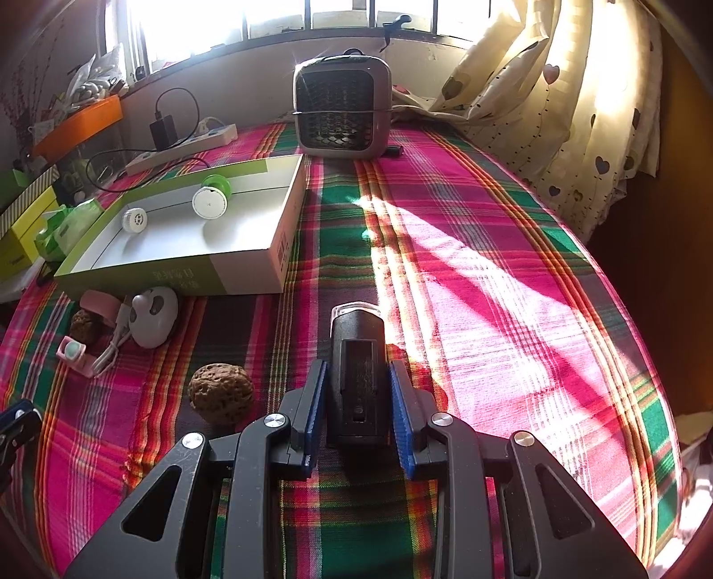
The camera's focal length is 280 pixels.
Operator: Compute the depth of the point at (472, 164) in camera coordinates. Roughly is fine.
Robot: 12 inches
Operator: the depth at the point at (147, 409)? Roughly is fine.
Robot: 4 inches
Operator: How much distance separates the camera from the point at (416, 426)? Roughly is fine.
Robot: 3 inches
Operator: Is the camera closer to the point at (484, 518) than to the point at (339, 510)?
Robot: Yes
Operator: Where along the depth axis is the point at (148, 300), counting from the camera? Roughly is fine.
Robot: 5 inches
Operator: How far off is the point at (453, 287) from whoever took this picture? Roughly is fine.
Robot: 7 inches
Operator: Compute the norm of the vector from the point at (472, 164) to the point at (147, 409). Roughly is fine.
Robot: 16 inches
